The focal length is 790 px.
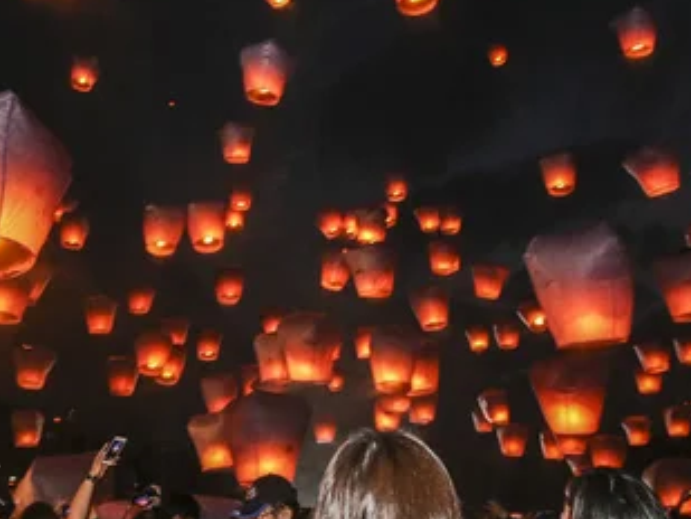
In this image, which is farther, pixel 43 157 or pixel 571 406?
pixel 571 406

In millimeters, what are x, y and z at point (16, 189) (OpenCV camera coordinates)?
(-2323, -490, 5568)

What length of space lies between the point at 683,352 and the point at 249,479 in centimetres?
1045

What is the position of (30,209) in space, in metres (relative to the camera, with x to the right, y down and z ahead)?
(-2.30, -0.36, 5.75)

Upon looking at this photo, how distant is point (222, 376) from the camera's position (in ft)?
56.9

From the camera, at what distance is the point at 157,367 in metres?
16.6

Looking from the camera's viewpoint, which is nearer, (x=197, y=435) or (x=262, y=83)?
(x=262, y=83)

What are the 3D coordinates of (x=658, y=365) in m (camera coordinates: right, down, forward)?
(7.08, 2.42, 17.75)

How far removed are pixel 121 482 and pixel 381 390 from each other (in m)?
15.3

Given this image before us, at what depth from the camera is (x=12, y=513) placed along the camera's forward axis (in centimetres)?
521

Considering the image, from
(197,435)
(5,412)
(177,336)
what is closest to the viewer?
(197,435)

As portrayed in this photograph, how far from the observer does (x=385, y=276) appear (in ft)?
45.6

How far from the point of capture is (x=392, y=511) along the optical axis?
5.49ft

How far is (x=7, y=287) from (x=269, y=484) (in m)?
7.93

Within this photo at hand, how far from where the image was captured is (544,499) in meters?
39.2

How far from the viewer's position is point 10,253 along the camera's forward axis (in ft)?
19.6

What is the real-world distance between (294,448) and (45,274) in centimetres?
560

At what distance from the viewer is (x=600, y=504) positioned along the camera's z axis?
94.3 inches

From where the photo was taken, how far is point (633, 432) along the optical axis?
20420mm

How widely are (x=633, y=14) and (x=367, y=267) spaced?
5.73 meters

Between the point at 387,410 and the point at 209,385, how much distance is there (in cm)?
446

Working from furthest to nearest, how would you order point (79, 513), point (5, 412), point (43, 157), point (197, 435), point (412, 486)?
1. point (5, 412)
2. point (197, 435)
3. point (43, 157)
4. point (79, 513)
5. point (412, 486)
